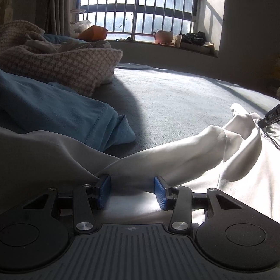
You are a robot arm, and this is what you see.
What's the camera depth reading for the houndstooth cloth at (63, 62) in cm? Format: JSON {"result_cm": 24.8}
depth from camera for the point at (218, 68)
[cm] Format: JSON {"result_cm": 126.8}
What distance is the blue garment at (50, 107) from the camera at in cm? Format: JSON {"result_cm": 14.0}
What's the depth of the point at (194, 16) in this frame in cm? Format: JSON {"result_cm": 153.2}
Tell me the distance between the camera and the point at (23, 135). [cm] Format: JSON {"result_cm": 10.5}
